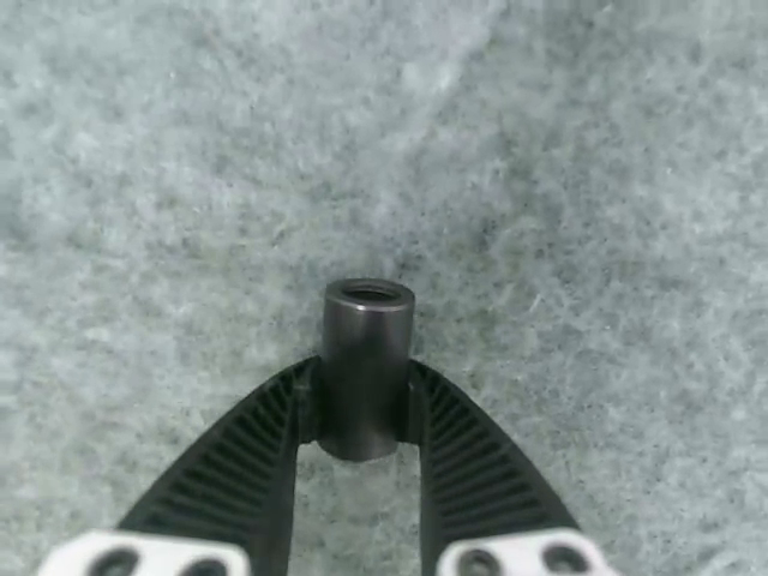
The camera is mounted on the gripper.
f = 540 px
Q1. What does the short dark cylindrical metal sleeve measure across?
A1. 0.019 m.

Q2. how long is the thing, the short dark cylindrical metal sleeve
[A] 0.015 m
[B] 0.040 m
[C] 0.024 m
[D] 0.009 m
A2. B

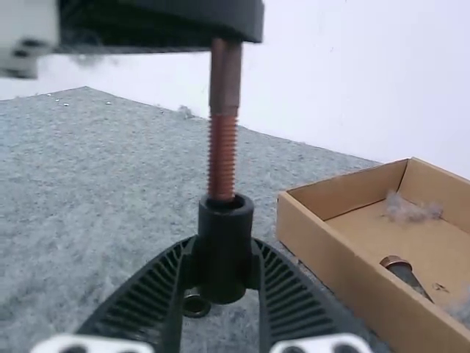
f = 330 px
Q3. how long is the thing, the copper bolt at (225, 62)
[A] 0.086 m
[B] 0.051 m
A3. B

